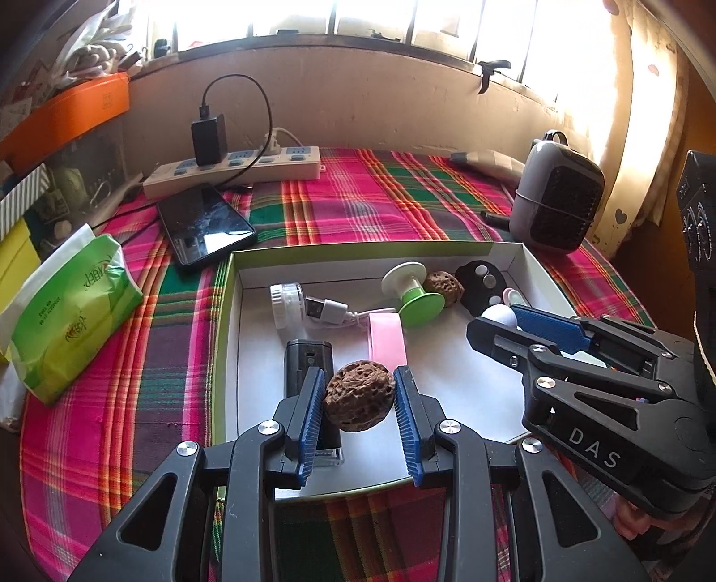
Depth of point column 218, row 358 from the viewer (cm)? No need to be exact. 12
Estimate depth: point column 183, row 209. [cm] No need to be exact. 24
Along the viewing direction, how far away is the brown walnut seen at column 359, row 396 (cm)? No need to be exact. 10
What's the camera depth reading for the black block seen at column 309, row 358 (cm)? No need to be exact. 14
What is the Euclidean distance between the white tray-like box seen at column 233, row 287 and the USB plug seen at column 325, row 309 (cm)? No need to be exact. 6
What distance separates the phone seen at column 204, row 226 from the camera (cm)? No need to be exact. 23
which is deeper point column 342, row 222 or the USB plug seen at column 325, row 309 point column 342, row 222
